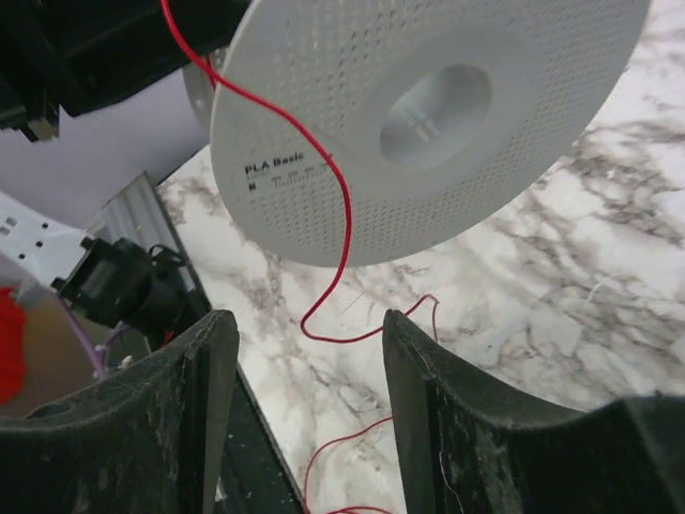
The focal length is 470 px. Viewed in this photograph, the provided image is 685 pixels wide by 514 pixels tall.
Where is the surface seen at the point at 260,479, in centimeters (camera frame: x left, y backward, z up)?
(7.6, -42.4, -20.6)

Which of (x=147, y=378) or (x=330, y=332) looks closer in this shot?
(x=147, y=378)

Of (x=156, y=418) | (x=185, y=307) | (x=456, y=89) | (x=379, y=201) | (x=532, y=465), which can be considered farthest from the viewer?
(x=185, y=307)

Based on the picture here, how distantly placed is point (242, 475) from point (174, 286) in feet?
0.803

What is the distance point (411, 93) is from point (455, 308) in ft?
0.882

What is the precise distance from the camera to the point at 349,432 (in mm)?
413

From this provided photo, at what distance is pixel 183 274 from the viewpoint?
59.3 centimetres

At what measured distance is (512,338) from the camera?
396 millimetres

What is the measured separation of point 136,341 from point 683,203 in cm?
59.1

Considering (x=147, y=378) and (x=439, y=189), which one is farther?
(x=439, y=189)

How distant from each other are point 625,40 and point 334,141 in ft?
0.456

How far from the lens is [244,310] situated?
52.8 centimetres

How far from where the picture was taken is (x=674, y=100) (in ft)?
1.454

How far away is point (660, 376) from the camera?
0.343 metres

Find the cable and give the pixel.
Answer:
(347, 238)

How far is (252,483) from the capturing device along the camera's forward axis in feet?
1.394

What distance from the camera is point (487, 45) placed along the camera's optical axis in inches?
7.07

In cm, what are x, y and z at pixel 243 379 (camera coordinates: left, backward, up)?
(10.6, -48.9, -13.0)
